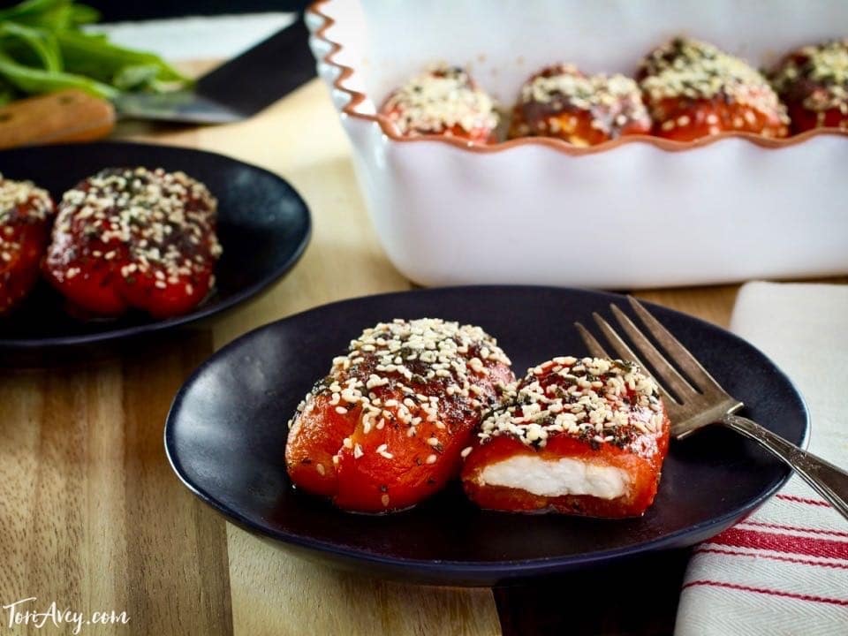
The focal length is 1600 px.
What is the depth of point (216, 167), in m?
0.76
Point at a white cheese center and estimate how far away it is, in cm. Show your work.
Location: (556, 478)
Endpoints: (481, 473), (628, 483)
Apparent size = √((628 − 481)² + (483 − 473)²) = 147 px
Real size ≈ 4.6 cm
Distance = focal length × real size / apparent size = 1600 × 4.6 / 147 = 50.1 cm
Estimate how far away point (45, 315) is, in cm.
66.4
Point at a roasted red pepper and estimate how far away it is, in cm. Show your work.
Location: (395, 414)
Endpoints: (303, 488), (490, 338)
Apparent size = √((490 − 303)² + (488 − 338)²) = 240 px
Real size ≈ 7.8 cm
Distance = focal length × real size / apparent size = 1600 × 7.8 / 240 = 52.0 cm
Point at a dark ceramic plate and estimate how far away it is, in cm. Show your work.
Location: (452, 526)
Endpoints: (165, 437), (801, 442)
Apparent size = √((801 − 165)² + (442 − 437)²) = 636 px
Real size ≈ 21.1 cm
Distance = focal length × real size / apparent size = 1600 × 21.1 / 636 = 53.1 cm
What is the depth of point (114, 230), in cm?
64.8
